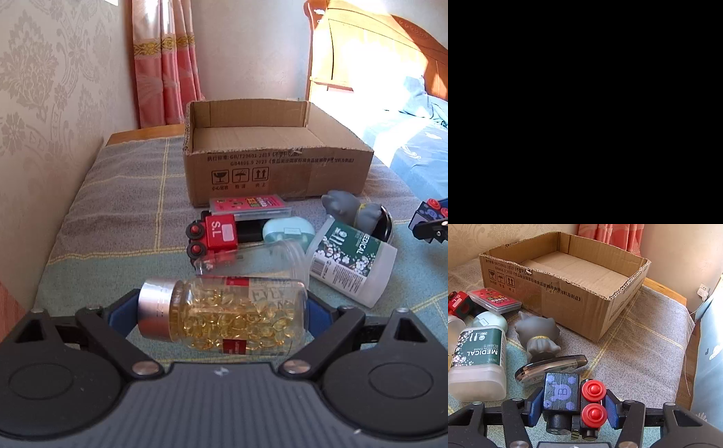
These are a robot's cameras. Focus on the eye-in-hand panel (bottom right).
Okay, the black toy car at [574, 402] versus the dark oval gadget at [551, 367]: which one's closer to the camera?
The black toy car
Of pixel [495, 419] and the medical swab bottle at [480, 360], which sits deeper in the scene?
The medical swab bottle at [480, 360]
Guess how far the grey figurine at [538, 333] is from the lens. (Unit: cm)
21.3 centimeters
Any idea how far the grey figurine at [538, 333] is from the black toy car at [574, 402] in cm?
11.6 centimeters
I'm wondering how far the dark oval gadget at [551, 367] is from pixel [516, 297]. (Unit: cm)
16.3 centimeters
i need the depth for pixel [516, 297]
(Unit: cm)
29.1 centimeters
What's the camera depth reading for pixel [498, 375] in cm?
16.4 centimeters
